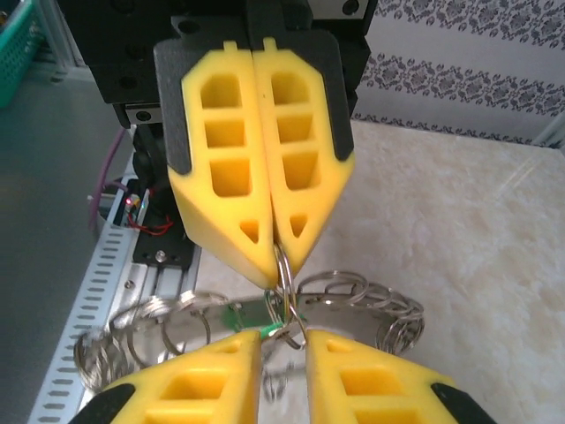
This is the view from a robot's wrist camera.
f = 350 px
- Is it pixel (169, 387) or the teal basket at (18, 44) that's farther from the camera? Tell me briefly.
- It would be the teal basket at (18, 44).
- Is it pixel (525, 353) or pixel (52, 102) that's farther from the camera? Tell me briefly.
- It would be pixel (52, 102).
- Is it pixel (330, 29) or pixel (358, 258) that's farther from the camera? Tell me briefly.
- It would be pixel (358, 258).
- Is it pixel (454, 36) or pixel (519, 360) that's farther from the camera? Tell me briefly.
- It would be pixel (454, 36).
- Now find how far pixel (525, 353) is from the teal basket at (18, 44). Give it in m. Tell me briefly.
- About 0.861 m, straight-line.
